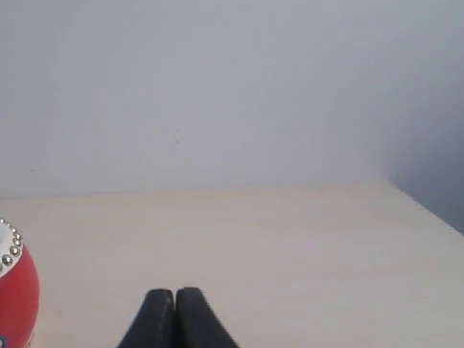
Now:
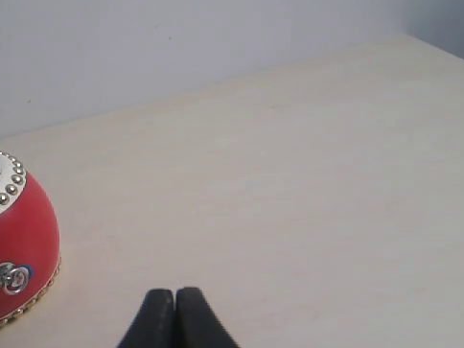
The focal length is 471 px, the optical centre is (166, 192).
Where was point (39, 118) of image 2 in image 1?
[38, 186]
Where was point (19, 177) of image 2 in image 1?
[16, 249]
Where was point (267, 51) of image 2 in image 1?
[262, 168]
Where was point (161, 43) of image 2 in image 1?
[167, 142]
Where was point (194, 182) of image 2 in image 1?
[176, 280]
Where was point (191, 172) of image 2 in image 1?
[175, 269]
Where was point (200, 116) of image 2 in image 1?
[191, 216]
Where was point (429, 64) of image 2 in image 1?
[405, 212]
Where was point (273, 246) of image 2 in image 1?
out of view
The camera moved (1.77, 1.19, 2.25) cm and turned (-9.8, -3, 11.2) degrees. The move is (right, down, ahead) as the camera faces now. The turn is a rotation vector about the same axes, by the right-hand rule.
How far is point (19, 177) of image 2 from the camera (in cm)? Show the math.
In image 1: (16, 249)
Lens distortion: small
With the camera's turn undone = (16, 249) rotated by (9.8, 3, -11.2) degrees = (50, 193)
Parallax in x = 50 - 19 = 31 px
Pixels from centre = 50 - 166 = -116 px
Depth = (focal length × move right - pixels from centre × move ahead) / parallax = (471 × 1.77 - (-116) × 2.25) / 31 = (833.67 - (-261)) / 31 = 1094.67 / 31 = 35.3 cm
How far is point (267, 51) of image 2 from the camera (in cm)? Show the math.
In image 1: (262, 168)
Lens distortion: small
With the camera's turn undone = (262, 168) rotated by (9.8, 3, -11.2) degrees = (276, 64)
Parallax in y = 64 - 51 = 13 px
Pixels from centre = 64 - 192 = -128 px
Depth = (focal length × move down - pixels from centre × move ahead) / parallax = (471 × 1.19 - (-128) × 2.25) / 13 = (560.49 - (-288)) / 13 = 848.49 / 13 = 65.3 cm
